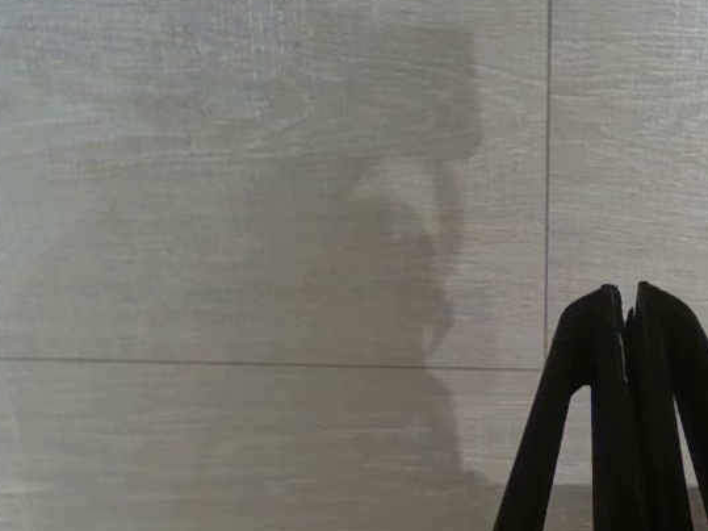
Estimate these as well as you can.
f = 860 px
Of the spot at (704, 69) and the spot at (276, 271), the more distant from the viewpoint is the spot at (276, 271).
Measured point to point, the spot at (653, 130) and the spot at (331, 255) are 0.176 metres apart.
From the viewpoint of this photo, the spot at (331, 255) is 0.463 metres away.
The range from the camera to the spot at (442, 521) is 0.501 metres.
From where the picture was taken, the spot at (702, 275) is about 0.417 metres away.
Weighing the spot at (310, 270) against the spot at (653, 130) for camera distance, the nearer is the spot at (653, 130).
